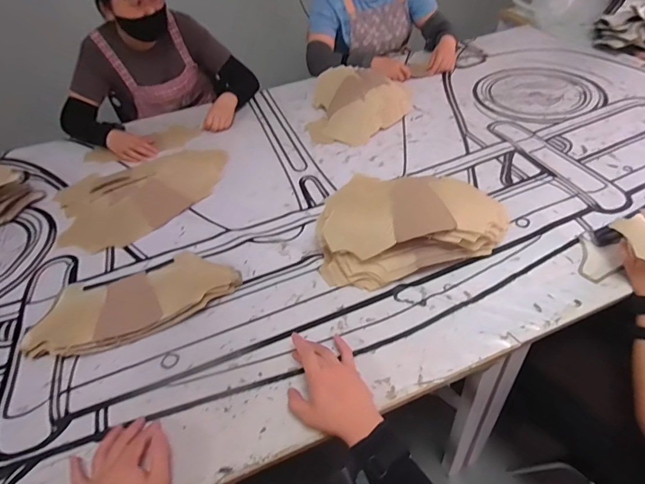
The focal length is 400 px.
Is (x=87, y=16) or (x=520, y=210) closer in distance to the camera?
(x=520, y=210)

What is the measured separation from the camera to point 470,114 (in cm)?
112.3

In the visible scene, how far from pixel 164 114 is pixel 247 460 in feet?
4.237

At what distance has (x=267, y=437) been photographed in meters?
0.588

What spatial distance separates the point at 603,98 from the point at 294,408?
118.0 cm

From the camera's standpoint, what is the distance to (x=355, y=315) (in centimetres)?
71.2

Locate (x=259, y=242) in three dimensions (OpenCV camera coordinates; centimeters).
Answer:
(-13.4, 0.2, 88.2)

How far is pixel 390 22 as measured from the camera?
150.0cm

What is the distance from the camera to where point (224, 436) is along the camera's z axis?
603mm

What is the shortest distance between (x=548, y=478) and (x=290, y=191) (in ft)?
3.368

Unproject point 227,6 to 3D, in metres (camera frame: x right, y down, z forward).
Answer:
(-0.365, -0.930, 1.604)

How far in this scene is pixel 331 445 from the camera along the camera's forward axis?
38.05 inches

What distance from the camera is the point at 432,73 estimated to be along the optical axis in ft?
4.355

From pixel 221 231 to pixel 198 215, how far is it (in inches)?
4.03

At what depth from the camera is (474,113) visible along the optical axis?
1122 millimetres

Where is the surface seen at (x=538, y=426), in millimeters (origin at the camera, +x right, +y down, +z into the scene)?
(488, 415, 844)

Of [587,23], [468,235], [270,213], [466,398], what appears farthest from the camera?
[587,23]

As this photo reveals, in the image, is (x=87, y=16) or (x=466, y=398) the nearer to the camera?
(x=466, y=398)

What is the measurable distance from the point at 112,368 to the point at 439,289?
0.591 m

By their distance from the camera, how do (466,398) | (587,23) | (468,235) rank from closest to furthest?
(468,235) → (466,398) → (587,23)

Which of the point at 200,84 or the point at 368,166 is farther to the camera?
the point at 200,84

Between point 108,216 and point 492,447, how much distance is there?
121.3 centimetres

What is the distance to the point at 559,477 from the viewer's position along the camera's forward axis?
997 millimetres
